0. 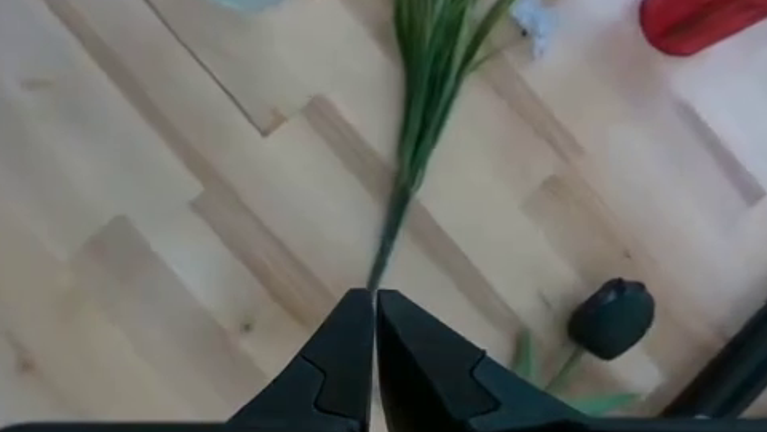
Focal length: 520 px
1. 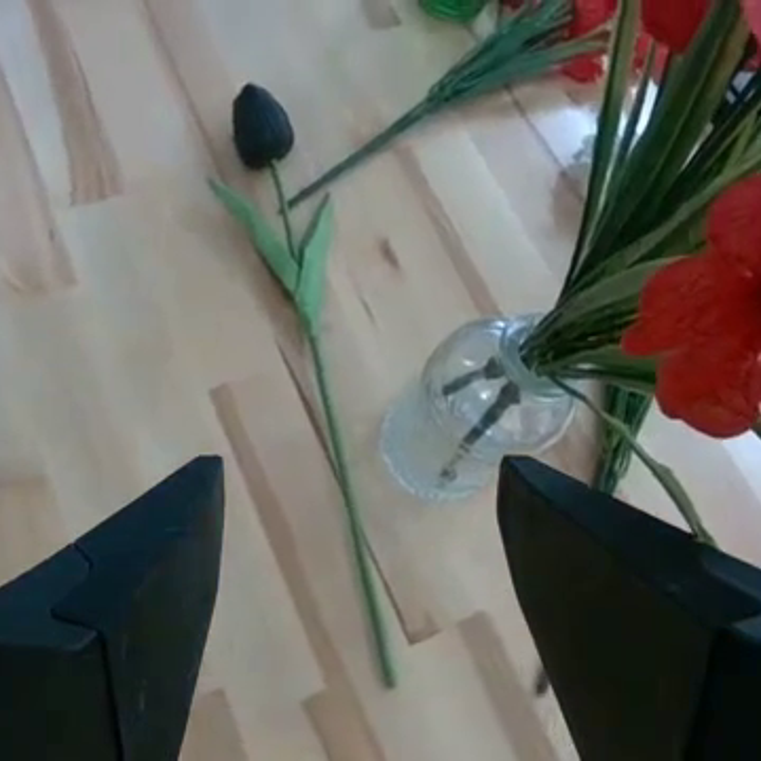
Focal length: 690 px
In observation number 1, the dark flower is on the left.
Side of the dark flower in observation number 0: right.
